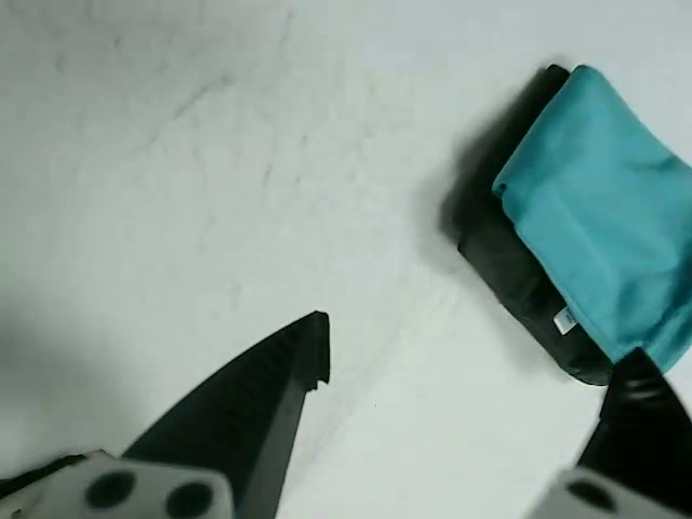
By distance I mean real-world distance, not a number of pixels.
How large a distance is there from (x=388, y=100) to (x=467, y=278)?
0.406ft

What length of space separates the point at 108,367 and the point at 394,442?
0.173 meters

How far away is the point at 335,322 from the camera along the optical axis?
0.296 m

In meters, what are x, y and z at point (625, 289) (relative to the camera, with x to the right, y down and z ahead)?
(0.163, 0.018, 0.298)

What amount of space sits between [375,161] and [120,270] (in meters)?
0.158

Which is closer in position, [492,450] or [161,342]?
[161,342]

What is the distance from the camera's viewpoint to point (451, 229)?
1.031 ft

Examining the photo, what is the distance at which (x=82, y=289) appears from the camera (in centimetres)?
25.8

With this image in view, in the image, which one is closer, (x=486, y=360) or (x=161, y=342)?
(x=161, y=342)

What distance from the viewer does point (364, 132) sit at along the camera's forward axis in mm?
297

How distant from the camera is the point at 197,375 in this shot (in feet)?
0.902

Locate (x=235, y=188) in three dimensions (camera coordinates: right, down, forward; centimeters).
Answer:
(-7.0, -4.0, 27.7)

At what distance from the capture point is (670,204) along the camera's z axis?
31.5cm

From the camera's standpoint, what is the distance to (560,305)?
30.3 centimetres

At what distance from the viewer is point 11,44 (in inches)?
9.61

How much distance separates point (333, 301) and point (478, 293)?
0.321 feet

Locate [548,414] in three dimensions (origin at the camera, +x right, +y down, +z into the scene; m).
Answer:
(0.132, 0.107, 0.339)

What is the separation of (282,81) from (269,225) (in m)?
0.083

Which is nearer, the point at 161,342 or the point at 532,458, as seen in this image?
the point at 161,342

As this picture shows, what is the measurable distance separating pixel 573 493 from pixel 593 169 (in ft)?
0.855

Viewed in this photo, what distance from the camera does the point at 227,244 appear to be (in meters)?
0.277
